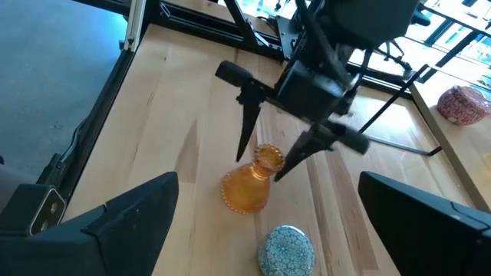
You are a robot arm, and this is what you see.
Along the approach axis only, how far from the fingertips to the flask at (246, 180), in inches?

7.5 inches more.

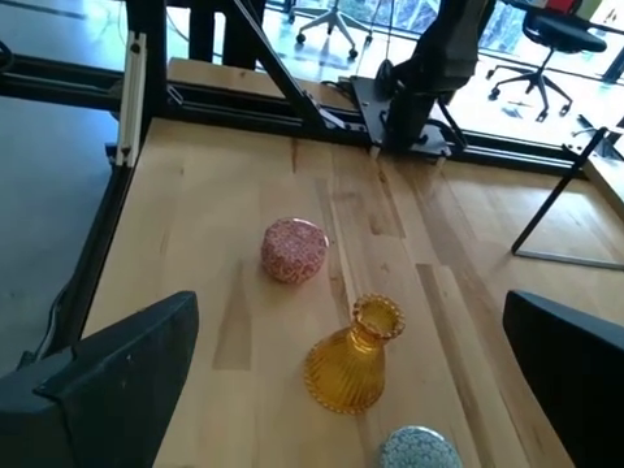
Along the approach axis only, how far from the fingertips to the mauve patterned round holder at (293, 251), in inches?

10.6 inches more.

